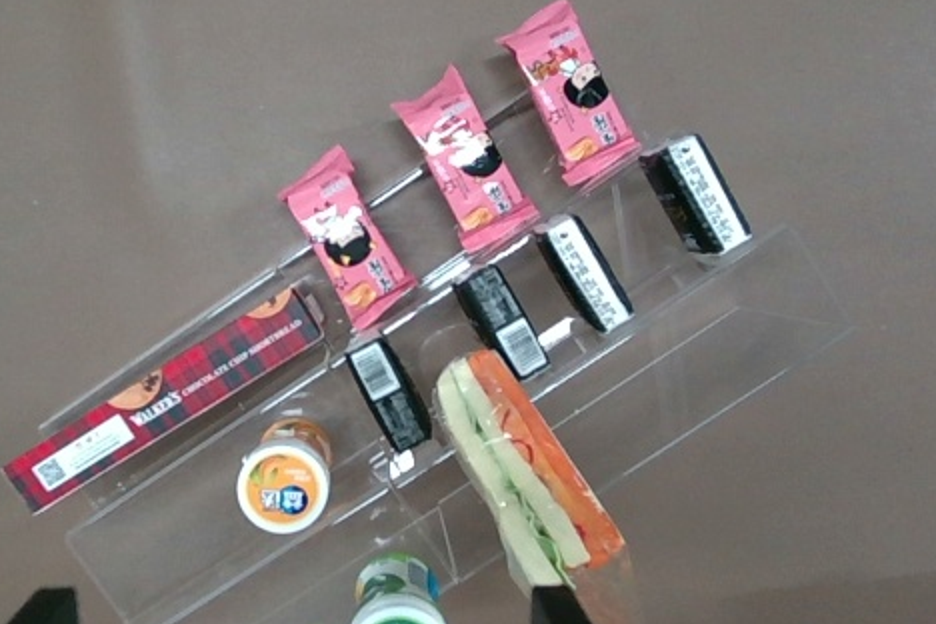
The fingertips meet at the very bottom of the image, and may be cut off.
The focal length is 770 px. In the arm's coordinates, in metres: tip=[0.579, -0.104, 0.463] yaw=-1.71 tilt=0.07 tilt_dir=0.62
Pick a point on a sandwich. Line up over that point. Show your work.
Sandwich: at (531, 467)
Spot straight below the gripper: (375, 375)
Gap right in the image ≈ 0.086 m
Gap up in the image ≈ -0.043 m
Image right, in the arm's axes = (cos(yaw), sin(yaw)) = (cos(-1.71), sin(-1.71)) = (-0.139, -0.990)
Image up, in the arm's axes = (-sin(yaw), cos(yaw)) = (0.990, -0.139)
Move = gap right × image right + gap up × image up = 0.086 × (-0.139, -0.990) + (-0.043) × (0.990, -0.139) = (-0.055, -0.079) m
Target = tip + move = (0.579, -0.104) + (-0.055, -0.079) = (0.524, -0.183) m
Length of the move = √((-0.055)² + (-0.079)²) = 0.096 m
Lined up already (within 0.02 m)? 0.096 ≥ 0.02, so no
